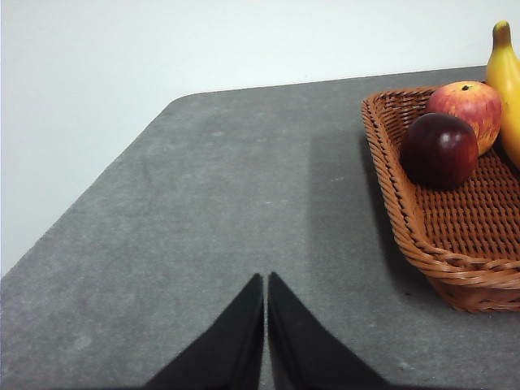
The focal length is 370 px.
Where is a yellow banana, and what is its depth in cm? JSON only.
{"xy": [502, 72], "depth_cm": 36.7}
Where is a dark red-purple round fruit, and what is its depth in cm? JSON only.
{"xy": [439, 148], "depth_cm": 31.3}
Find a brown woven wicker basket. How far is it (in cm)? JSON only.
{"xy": [459, 235], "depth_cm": 28.9}
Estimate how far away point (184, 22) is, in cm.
67.1
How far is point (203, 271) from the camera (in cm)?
30.6
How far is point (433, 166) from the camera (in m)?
0.321
